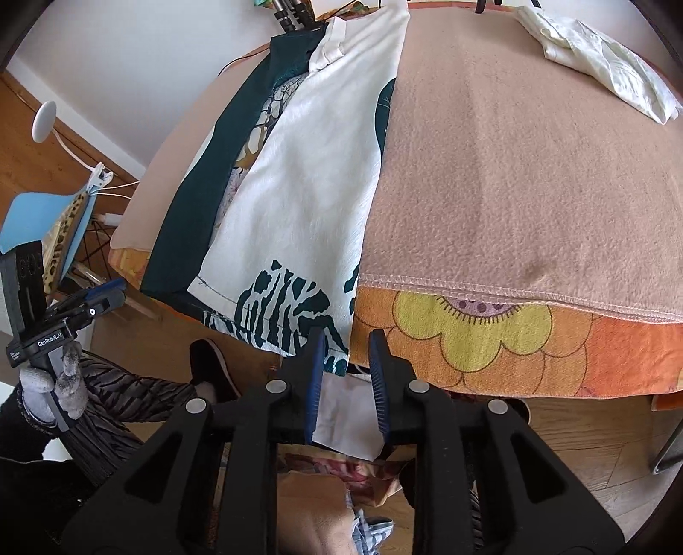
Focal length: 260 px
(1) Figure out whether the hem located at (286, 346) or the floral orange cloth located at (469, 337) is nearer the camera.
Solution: The floral orange cloth.
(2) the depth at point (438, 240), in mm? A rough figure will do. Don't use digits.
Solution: One hundred thirty-three millimetres.
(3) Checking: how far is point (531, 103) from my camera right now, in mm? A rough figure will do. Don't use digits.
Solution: One hundred forty-one millimetres.
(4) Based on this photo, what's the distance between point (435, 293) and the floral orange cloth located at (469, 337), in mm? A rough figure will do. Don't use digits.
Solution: Twenty-eight millimetres.
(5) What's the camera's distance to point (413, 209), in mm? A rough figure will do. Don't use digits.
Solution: One hundred forty-four millimetres.
